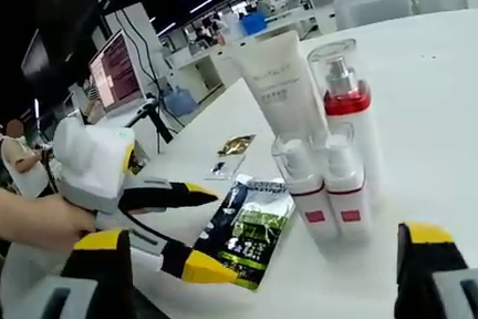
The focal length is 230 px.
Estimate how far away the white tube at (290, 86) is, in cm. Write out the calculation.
True size ≈ 4.9 cm
Opposite edges: (256, 99), (310, 80)
Size in the image = √((310 - 256)² + (99 - 80)²) = 57 px
Distance = focal length · true size / size in the image = 230 · 4.9 / 57 = 19.8 cm
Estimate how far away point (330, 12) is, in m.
2.100
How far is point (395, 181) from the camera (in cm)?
22.7
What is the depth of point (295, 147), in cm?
15.9
